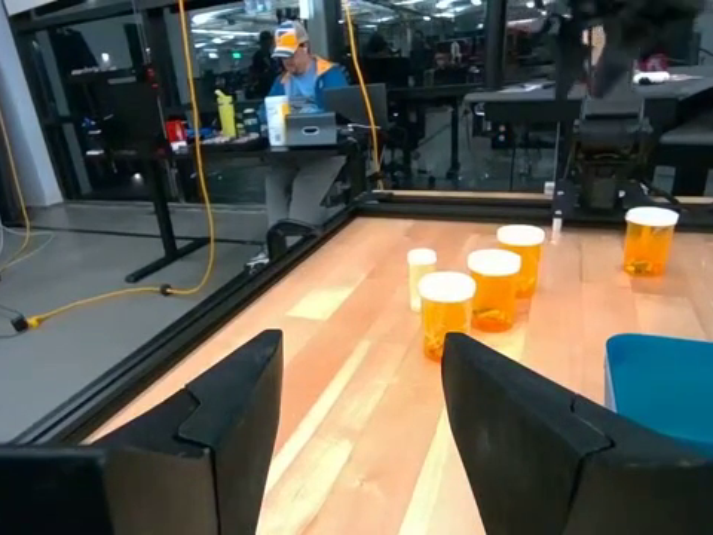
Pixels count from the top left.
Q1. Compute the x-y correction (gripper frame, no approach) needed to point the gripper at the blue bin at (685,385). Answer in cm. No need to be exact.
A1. right 21; down 11

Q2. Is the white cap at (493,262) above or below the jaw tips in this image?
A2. above

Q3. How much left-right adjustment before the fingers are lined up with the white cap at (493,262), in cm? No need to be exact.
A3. right 14

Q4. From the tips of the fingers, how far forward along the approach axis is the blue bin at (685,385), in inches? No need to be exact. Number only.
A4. 6

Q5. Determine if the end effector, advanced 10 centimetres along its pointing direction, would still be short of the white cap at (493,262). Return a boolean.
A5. true

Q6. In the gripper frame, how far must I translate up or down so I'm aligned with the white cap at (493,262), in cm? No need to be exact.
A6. down 8

